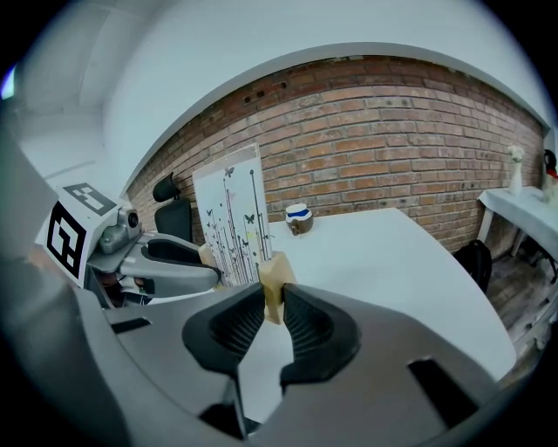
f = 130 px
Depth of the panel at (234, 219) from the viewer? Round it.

11 centimeters.

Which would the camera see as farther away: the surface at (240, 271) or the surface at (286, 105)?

The surface at (286, 105).

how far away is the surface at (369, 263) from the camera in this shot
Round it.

25 centimeters.

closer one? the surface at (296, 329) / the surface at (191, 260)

The surface at (296, 329).

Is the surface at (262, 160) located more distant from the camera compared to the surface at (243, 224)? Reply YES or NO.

YES.

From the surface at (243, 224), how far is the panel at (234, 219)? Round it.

1 centimeter.

